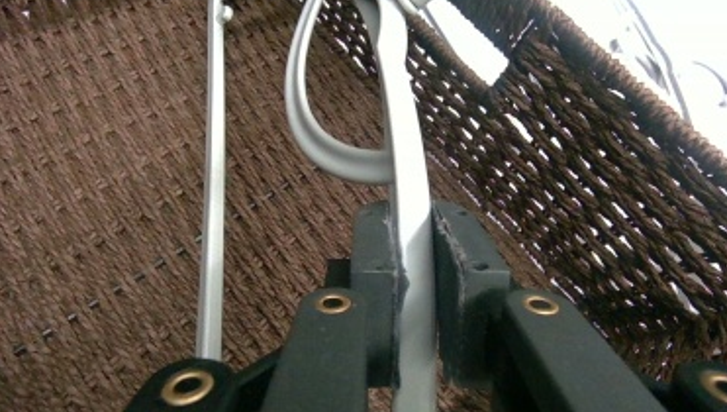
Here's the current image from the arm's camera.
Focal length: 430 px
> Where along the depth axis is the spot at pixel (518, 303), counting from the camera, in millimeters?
roughly 70 mm
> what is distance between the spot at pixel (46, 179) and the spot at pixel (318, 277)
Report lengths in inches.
roughly 5.6 in
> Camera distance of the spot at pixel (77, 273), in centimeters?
roughly 19.6 cm
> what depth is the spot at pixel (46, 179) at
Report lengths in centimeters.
roughly 21.2 cm
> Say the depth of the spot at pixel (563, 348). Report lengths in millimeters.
roughly 60 mm
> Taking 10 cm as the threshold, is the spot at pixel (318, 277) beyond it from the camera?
yes
